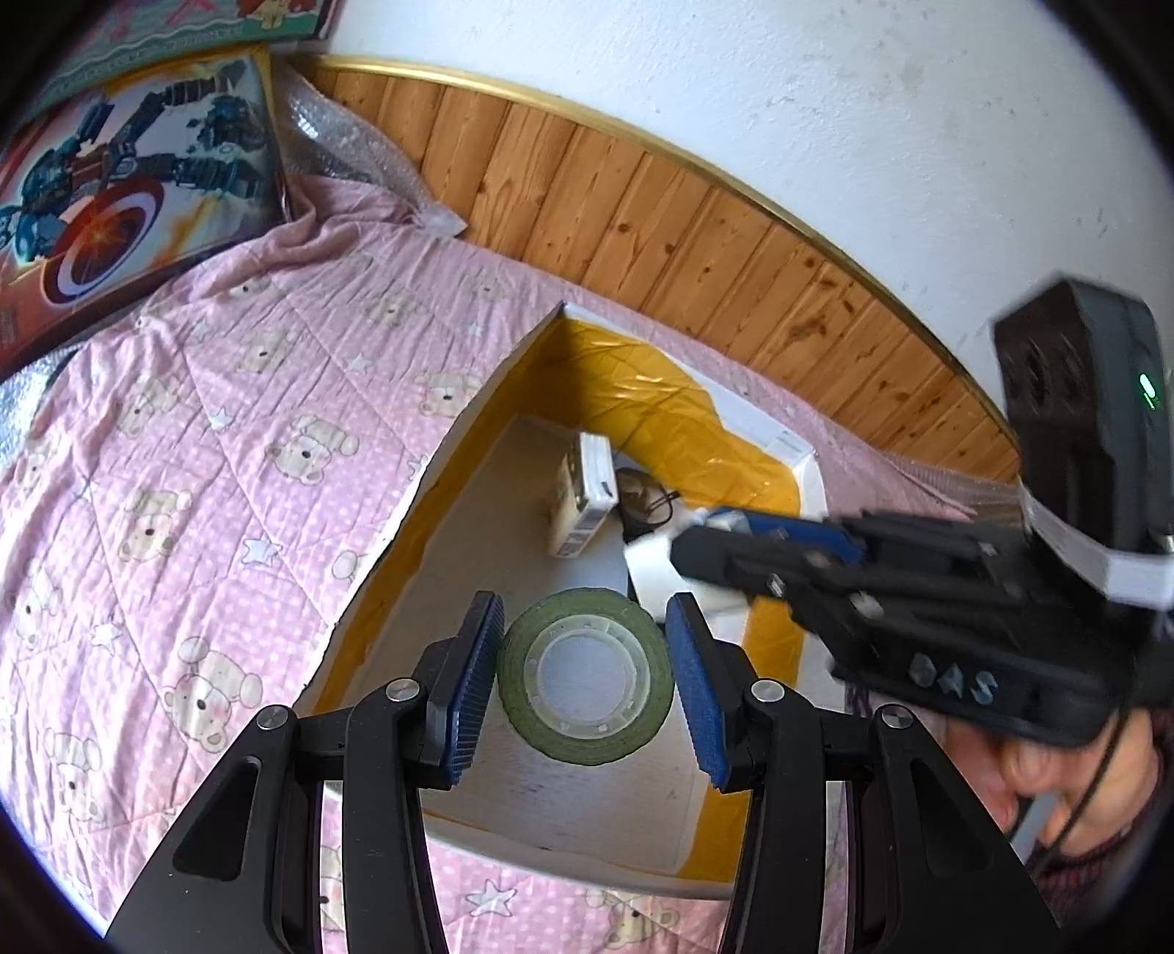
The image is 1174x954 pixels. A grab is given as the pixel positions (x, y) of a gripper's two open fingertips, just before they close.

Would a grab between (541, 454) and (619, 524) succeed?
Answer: Yes

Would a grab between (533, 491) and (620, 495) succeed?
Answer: Yes

